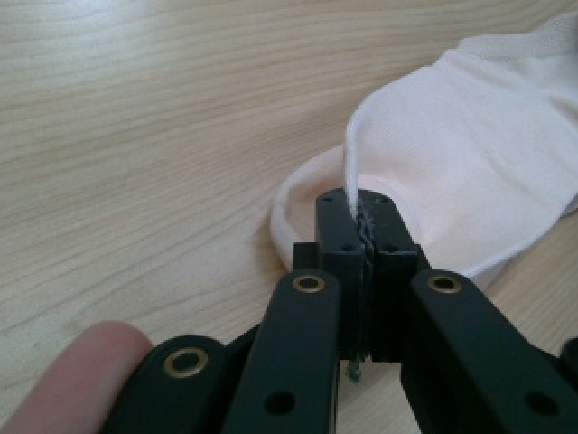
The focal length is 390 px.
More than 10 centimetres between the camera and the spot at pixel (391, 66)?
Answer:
Yes.
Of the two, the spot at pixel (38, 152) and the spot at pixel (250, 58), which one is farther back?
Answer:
spot at pixel (250, 58)
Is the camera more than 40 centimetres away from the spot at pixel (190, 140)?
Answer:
No.
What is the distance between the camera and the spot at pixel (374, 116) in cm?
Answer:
13.8
